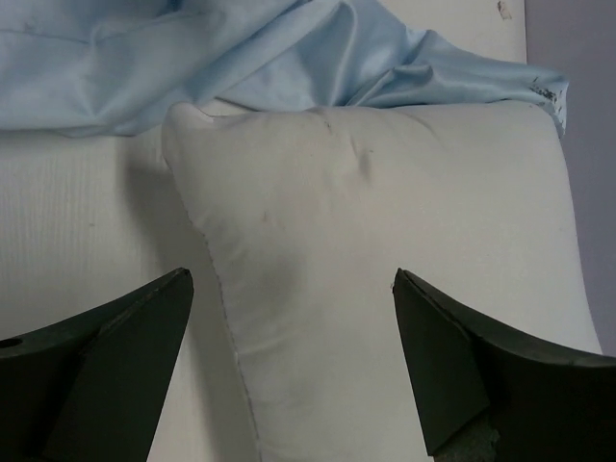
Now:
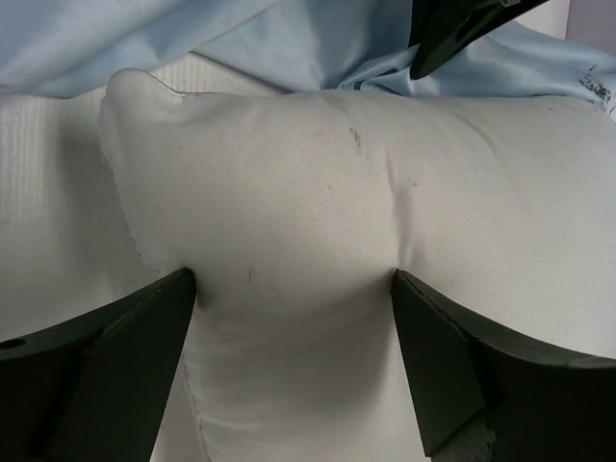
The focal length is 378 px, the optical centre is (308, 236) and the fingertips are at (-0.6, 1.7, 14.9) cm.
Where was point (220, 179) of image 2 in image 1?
[241, 160]
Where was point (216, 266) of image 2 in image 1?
[241, 214]
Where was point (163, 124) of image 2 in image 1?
[203, 129]
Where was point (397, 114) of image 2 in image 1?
[359, 113]
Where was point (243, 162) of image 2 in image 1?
[255, 148]
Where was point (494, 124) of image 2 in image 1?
[437, 118]
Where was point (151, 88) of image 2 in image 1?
[194, 111]
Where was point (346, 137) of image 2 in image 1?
[321, 126]
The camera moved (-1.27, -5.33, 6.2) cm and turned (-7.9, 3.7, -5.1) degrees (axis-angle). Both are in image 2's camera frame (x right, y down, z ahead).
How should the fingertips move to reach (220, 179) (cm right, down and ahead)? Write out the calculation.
In image 1: (241, 160)
Lens distortion: small
Corrected for the turn = (241, 160) rotated by (7.9, -3.7, 5.1) degrees = (222, 95)
Disparity in y = 95 - 179 = -84 px
Pixels from centre = 95 - 236 = -141 px
Depth = (focal length · move down - pixels from centre · move ahead) / disparity = (378 · (-5.33) - (-141) · 6.2) / (-84) = (-2014.74 - (-874.2)) / (-84) = -1140.54 / (-84) = 13.6 cm
Right of the camera = (x - centre x) · depth / focal length = (220 - 308) · 13.6 / 378 = -3.2 cm
Down from the camera = (y - centre y) · depth / focal length = (179 - 236) · 13.6 / 378 = -2.1 cm
From the fingertips = (right, down, depth) - fingertips = (-3.2, -2.1, 13.6) - (-0.6, 1.7, 14.9) = (-2.6, -3.8, -1.3) cm
Between the fingers? no
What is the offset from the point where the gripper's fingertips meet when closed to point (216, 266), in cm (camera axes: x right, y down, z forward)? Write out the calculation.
In image 1: (241, 214)
Lens distortion: small
Corrected for the turn = (241, 214) rotated by (7.9, -3.7, 5.1) degrees = (219, 153)
Disparity in y = 153 - 266 = -113 px
Pixels from centre = 153 - 236 = -83 px
Depth = (focal length · move down - pixels from centre · move ahead) / disparity = (378 · (-5.33) - (-83) · 6.2) / (-113) = (-2014.74 - (-514.6)) / (-113) = -1500.14 / (-113) = 13.3 cm
Right of the camera = (x - centre x) · depth / focal length = (216 - 308) · 13.3 / 378 = -3.2 cm
Down from the camera = (y - centre y) · depth / focal length = (266 - 236) · 13.3 / 378 = 1.1 cm
From the fingertips = (right, down, depth) - fingertips = (-3.2, 1.1, 13.3) - (-0.6, 1.7, 14.9) = (-2.6, -0.6, -1.6) cm
Between the fingers? maybe
